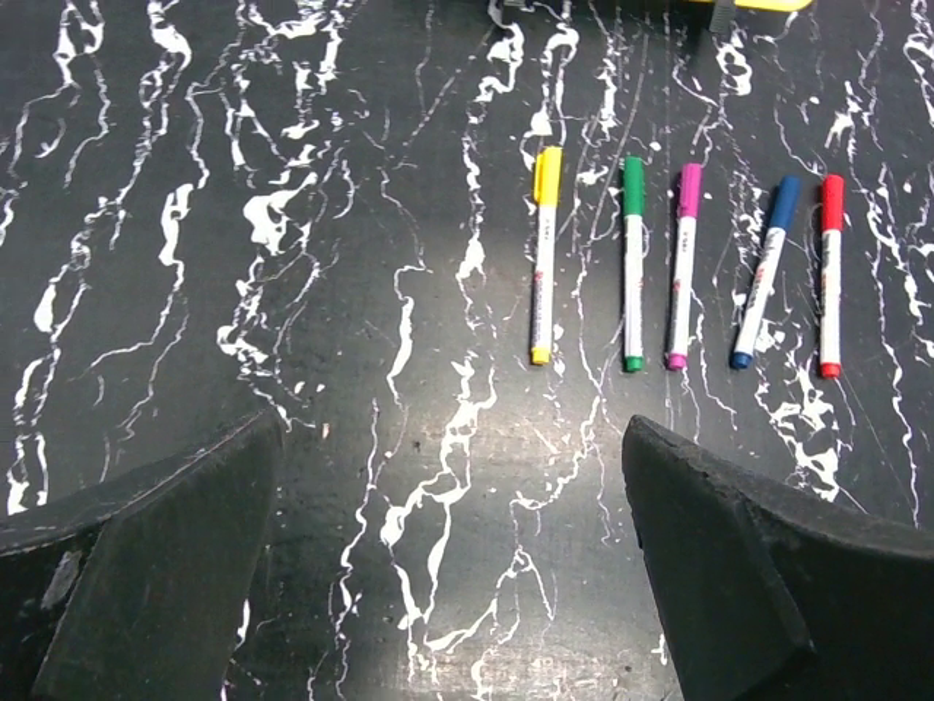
Query: What distance along the pointing axis separates the jaws from the slim white pen @ [549, 159]?
Result: 24.6 cm
Query: Tell me how far the end effector's fingertips are from the red cap @ [835, 183].
Result: 37.4 cm
Query: Where does the slim white pen @ [549, 159] sit, left or right, with respect to the gripper?
Result: Right
